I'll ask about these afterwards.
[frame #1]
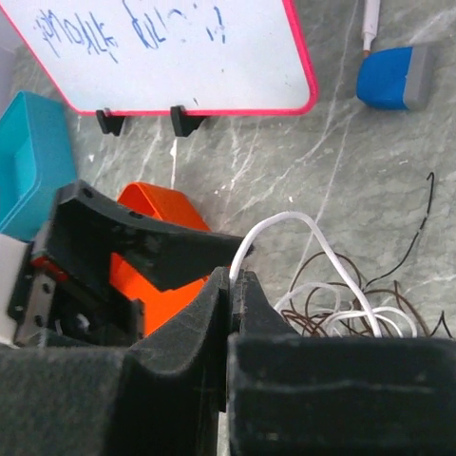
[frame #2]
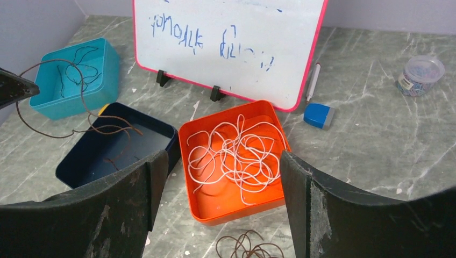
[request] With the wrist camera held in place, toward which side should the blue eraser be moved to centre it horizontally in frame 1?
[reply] Left
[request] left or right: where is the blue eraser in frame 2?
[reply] Right
